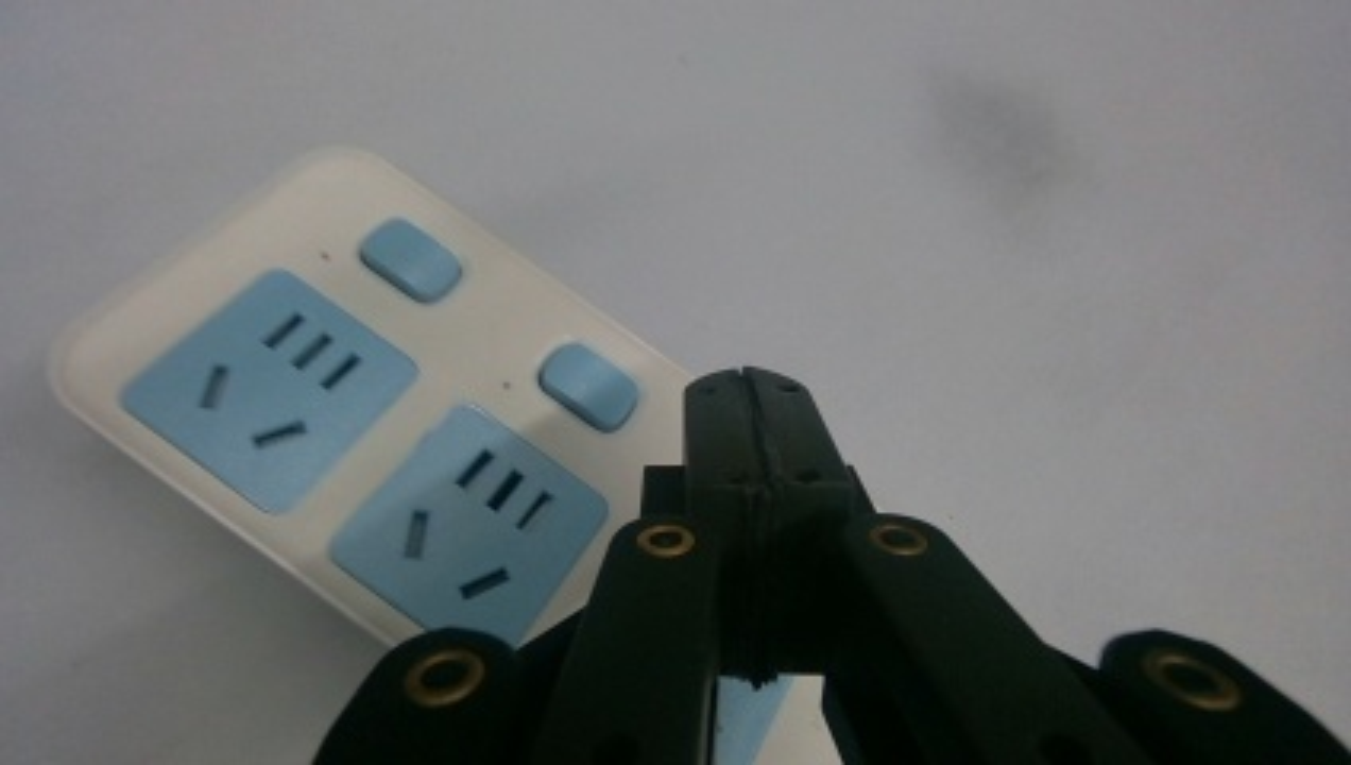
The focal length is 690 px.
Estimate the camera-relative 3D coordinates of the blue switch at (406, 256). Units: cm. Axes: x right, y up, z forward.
(-5.1, 2.4, 13.1)
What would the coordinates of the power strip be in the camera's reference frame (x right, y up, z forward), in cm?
(-5.8, 0.2, 12.1)
